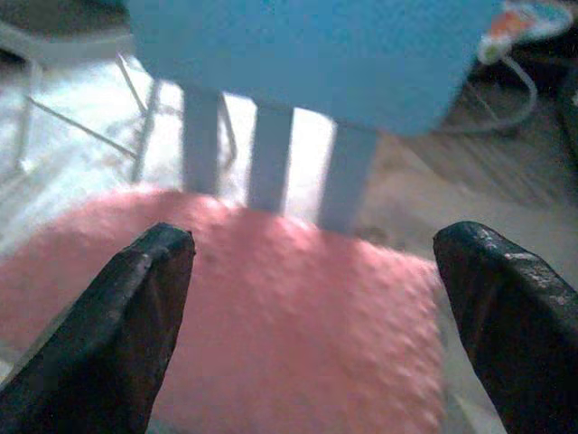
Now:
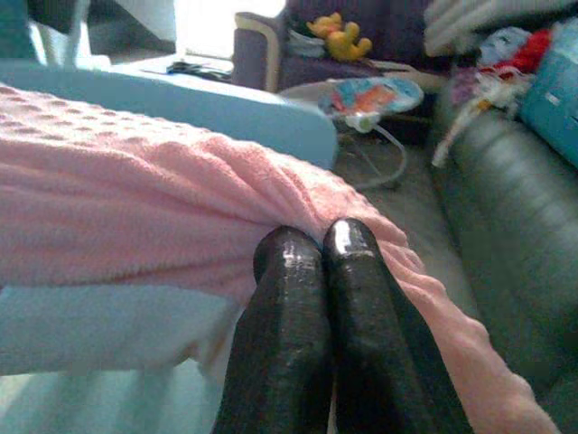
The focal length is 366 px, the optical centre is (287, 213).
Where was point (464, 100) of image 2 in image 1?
out of view
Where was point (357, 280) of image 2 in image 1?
on the gripper
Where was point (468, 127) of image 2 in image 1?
out of view
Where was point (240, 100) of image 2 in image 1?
out of view
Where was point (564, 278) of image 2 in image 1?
out of view
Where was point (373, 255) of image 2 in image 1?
on the gripper
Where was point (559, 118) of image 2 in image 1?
out of view
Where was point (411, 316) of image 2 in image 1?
on the gripper
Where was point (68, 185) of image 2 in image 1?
out of view
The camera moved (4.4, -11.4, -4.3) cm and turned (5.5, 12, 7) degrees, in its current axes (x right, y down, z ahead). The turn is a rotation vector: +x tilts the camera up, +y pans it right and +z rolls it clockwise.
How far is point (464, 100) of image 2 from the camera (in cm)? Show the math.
Match in image 1: out of view, so can't triangulate
Depth by eye ~ 117.9 cm
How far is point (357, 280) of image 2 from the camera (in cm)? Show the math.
Match in image 1: it moves with the camera, so can't triangulate
Depth by eye ~ 6.9 cm
